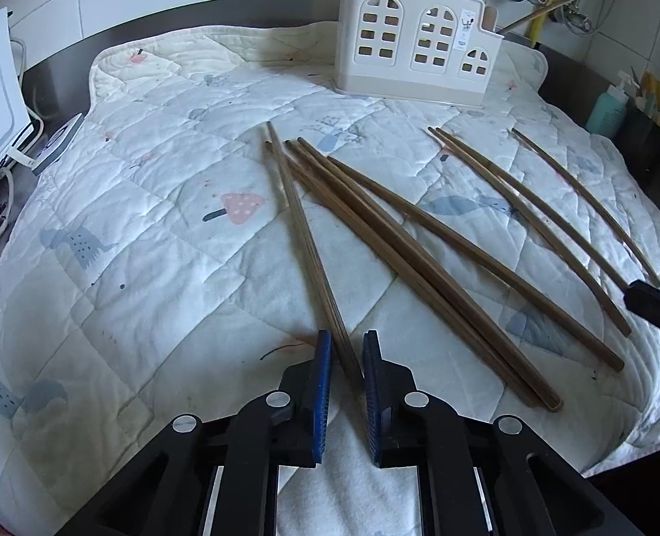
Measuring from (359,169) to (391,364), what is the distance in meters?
0.146

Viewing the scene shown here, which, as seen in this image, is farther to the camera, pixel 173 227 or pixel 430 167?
pixel 430 167

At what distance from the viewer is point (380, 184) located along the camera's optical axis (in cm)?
19.5

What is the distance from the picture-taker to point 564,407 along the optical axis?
10.6 centimetres

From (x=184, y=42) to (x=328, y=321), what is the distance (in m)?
0.418

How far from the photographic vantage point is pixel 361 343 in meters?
0.129

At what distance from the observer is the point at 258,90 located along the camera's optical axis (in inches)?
11.54

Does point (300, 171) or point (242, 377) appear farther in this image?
point (300, 171)

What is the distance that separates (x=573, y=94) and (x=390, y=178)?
648mm

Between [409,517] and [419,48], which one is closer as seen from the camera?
[409,517]

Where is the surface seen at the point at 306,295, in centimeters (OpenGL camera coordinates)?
(-1.1, -1.3, -14.1)

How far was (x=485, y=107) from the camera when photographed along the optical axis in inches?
12.55

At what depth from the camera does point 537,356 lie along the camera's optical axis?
0.125 metres

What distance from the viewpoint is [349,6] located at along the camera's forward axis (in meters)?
0.220

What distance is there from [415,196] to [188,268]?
14.3cm

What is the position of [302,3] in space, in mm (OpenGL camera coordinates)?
(-45, 362, -302)

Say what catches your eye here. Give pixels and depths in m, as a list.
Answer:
- white quilted mat (146, 265): 0.144 m

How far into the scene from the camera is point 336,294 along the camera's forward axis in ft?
0.468
